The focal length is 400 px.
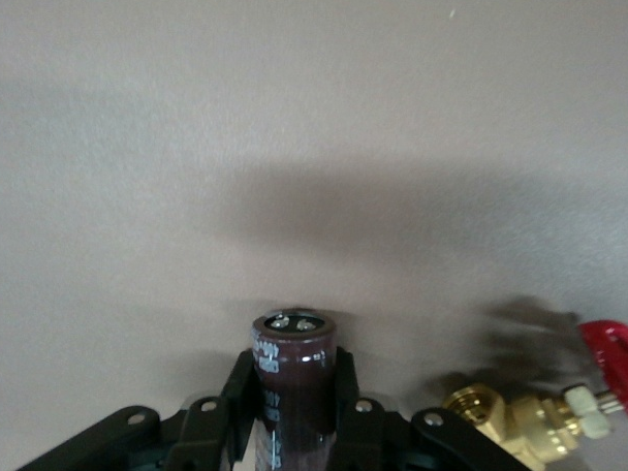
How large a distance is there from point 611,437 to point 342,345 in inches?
4.54

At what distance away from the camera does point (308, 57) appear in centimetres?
14.7

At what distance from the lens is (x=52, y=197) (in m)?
0.16

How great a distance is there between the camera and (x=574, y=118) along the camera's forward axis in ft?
0.48

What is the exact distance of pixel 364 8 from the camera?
145mm

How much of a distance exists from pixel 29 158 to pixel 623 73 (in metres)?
0.23

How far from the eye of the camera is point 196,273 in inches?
6.20

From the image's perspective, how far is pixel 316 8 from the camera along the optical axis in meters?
0.14

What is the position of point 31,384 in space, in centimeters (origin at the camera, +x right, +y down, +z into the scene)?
(-11.6, 6.1, 16.5)

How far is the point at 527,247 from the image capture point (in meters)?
0.15

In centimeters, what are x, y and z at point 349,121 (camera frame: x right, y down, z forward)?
(1.3, -4.2, 14.9)

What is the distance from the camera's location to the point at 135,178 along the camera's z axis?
154 millimetres

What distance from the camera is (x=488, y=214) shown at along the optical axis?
0.495 ft

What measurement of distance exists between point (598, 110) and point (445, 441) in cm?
13.0

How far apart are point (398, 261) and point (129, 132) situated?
114 millimetres

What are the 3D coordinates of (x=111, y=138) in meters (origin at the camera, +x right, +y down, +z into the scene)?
(-0.077, -0.037, 0.153)

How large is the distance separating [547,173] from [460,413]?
0.10 m
